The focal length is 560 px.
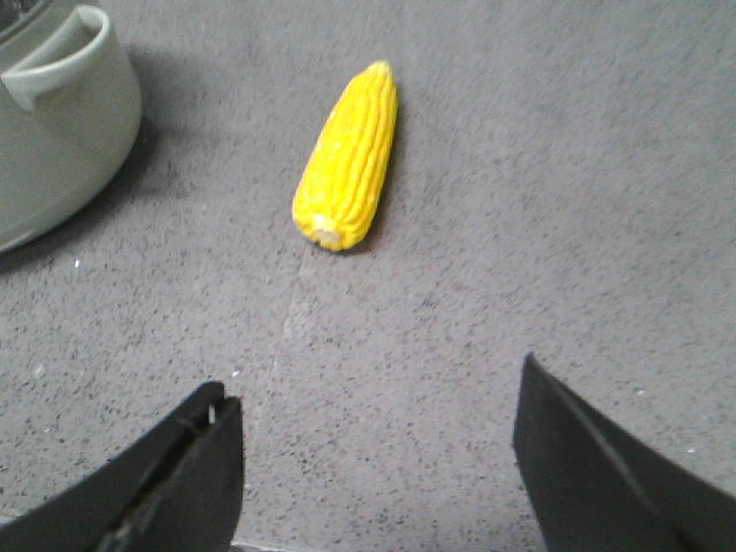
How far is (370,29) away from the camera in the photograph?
525 millimetres

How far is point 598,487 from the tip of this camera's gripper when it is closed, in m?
0.047

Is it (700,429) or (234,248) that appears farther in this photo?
(234,248)

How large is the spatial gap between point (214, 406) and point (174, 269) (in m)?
0.285

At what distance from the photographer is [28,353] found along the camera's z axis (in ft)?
1.104

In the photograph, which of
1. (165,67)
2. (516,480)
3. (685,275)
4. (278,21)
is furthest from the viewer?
(278,21)

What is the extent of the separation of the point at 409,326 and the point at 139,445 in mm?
255

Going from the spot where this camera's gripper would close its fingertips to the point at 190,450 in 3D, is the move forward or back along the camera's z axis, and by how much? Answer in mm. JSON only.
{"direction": "back", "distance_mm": 27}

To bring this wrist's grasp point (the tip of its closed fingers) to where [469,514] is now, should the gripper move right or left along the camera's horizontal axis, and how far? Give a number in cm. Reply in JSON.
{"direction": "right", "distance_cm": 4.7}

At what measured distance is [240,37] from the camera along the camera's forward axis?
528mm

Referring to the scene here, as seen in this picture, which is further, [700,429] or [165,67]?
[165,67]

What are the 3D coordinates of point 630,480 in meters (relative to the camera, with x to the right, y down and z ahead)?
(0.035, 0.028, 0.074)

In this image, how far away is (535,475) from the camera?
0.343 ft

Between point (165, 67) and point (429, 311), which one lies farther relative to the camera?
point (165, 67)

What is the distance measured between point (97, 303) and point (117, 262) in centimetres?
3.1

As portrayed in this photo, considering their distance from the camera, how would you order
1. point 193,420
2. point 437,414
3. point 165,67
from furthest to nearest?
point 165,67, point 437,414, point 193,420

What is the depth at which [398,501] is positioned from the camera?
27.7 centimetres

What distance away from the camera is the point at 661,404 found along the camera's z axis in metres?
0.300

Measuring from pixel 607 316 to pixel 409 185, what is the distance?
15.6 cm

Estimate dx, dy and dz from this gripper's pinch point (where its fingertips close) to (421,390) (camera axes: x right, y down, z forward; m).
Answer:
(0.028, 0.038, 0.194)

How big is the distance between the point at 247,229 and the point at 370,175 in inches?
3.70

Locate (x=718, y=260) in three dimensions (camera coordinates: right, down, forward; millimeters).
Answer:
(218, -1, 352)

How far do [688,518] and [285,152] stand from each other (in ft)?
1.292

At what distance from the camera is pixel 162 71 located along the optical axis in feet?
1.641

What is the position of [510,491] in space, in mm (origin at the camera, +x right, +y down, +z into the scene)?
(71, 111, 277)

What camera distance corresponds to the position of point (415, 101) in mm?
459

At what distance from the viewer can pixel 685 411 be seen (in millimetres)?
297
